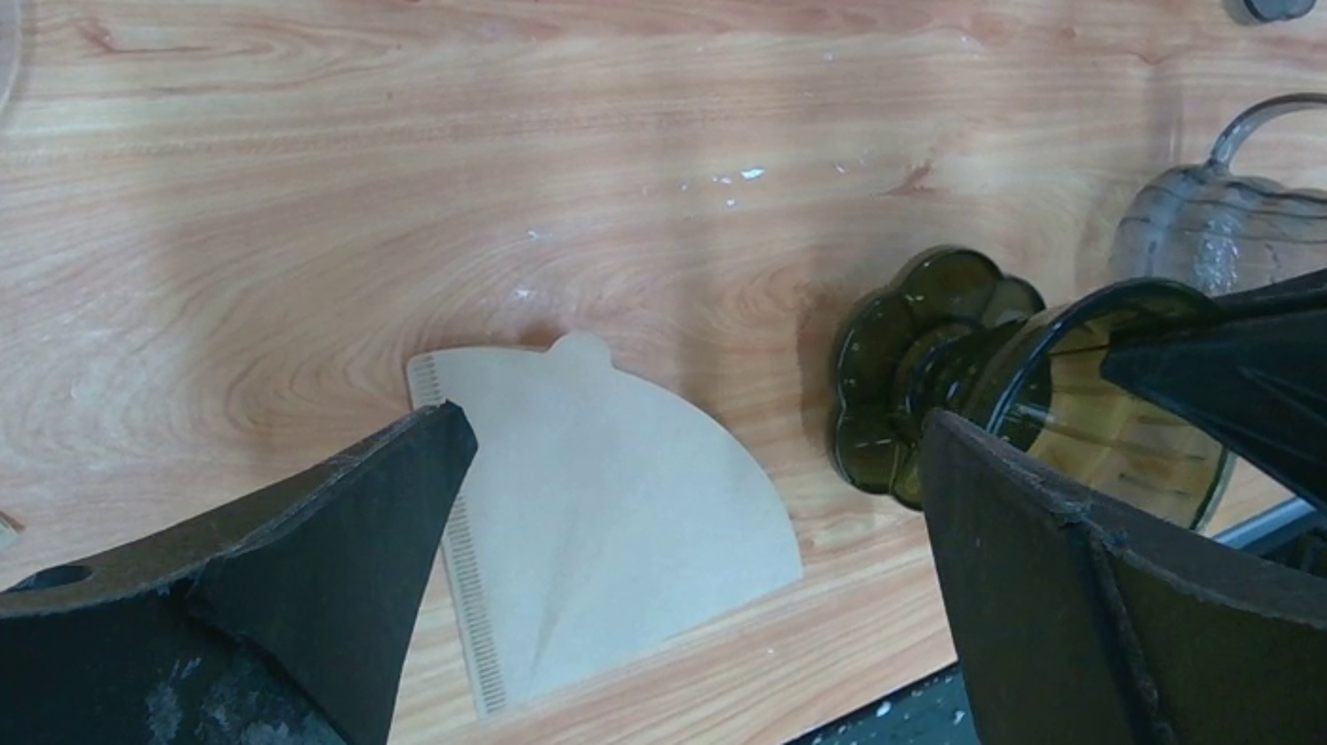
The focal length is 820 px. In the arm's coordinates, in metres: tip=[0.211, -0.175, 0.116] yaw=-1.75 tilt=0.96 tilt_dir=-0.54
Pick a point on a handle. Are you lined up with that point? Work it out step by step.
Handle: pixel (1284, 104)
Where the gripper would land if lowered straight down: (530, 381)
Error right in the picture ≈ 0.328 m
Error up in the picture ≈ 0.117 m
Picture right, in the arm's axes = (cos(yaw), sin(yaw)) = (cos(-1.75), sin(-1.75)) = (-0.178, -0.984)
Picture up, in the arm's axes = (-sin(yaw), cos(yaw)) = (0.984, -0.178)
Move = error right × picture right + error up × picture up = 0.328 × (-0.178, -0.984) + 0.117 × (0.984, -0.178) = (0.057, -0.344) m
New position = tip + move = (0.211, -0.175) + (0.057, -0.344) = (0.268, -0.519) m
Length of the move = √(0.057² + (-0.344)²) = 0.349 m
Lined up (within 0.02 m)? 0.349 ≥ 0.02, so no
